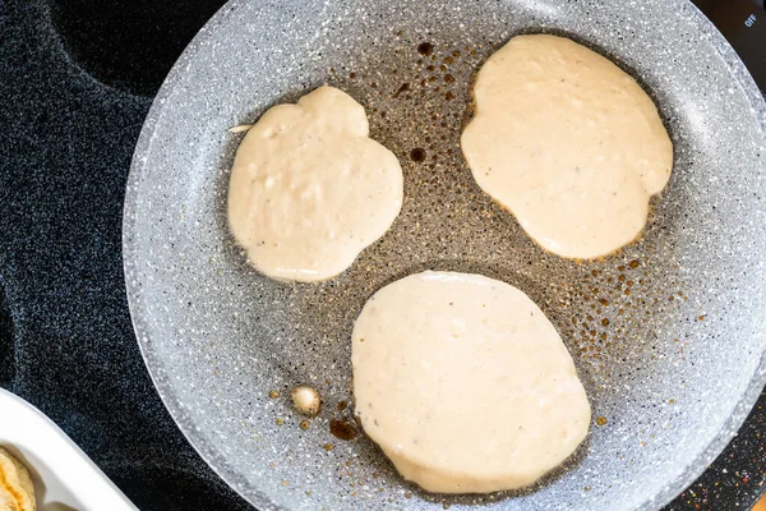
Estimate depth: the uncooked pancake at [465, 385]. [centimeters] 42.9 centimeters.
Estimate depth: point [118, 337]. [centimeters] 43.2 centimeters.
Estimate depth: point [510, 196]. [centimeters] 42.9 centimeters.
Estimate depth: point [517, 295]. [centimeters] 43.2 centimeters.
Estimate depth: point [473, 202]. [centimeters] 43.5 centimeters.
